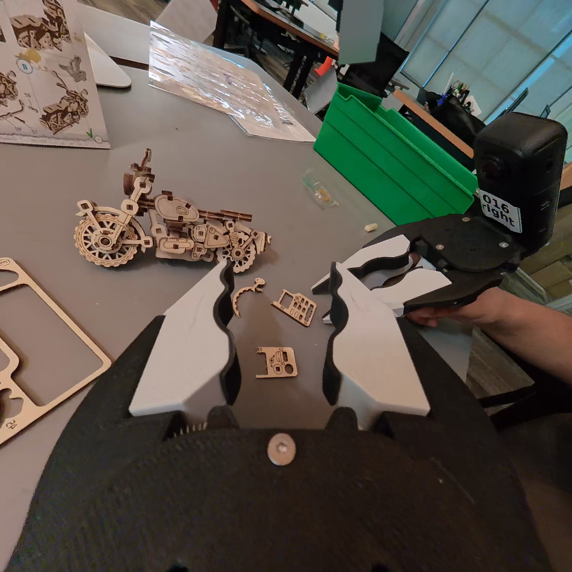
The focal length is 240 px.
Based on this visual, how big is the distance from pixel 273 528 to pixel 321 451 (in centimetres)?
1.5

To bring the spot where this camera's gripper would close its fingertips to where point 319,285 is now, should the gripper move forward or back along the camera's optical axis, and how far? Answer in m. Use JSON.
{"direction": "forward", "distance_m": 0.076}

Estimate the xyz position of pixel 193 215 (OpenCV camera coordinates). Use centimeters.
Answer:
(-6.6, -5.0, 17.0)

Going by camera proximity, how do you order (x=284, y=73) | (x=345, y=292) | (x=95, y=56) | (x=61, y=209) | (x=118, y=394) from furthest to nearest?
(x=284, y=73)
(x=95, y=56)
(x=61, y=209)
(x=345, y=292)
(x=118, y=394)

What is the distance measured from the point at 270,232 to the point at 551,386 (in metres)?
0.40

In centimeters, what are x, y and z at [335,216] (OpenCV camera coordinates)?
(7.2, -10.1, 34.7)

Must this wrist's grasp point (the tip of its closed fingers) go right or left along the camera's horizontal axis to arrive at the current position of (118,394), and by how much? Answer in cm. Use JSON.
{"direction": "left", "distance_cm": 4.5}

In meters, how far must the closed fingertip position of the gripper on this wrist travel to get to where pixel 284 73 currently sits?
4.67

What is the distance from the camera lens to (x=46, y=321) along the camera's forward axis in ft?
0.43

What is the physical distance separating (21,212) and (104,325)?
99 mm

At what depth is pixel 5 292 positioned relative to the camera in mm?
130

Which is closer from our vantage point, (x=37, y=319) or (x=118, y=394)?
(x=118, y=394)

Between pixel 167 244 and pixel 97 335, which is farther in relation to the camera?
pixel 167 244

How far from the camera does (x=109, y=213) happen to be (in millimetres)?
152

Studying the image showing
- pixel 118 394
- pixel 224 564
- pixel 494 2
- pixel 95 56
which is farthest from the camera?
pixel 494 2

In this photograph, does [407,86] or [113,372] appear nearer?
[113,372]

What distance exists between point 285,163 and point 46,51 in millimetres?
264

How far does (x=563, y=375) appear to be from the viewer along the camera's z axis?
26.9 cm

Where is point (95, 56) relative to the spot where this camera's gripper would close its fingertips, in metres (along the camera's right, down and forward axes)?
(-0.235, -0.269, 0.143)

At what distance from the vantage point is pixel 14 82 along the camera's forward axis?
17.2 centimetres

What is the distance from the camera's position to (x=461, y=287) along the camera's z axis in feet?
0.59

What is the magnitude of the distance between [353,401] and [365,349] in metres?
0.02

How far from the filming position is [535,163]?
13.8 centimetres

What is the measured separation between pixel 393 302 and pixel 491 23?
281.75 inches

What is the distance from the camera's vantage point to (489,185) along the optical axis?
0.574 ft

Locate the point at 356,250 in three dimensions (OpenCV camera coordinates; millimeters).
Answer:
(93, -47, 318)

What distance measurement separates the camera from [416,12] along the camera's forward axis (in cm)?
441.8
